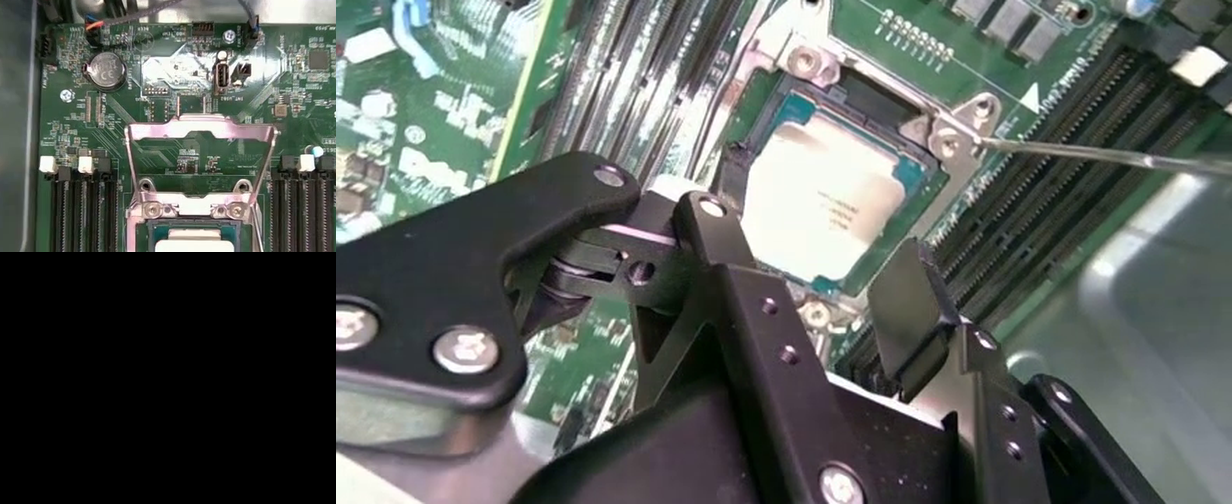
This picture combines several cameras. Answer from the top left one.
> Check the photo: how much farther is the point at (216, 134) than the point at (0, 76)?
about 1.0 in
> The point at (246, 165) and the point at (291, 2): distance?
about 4.3 in
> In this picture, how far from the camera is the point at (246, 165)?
about 6.8 in
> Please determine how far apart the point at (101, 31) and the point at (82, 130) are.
about 2.4 in
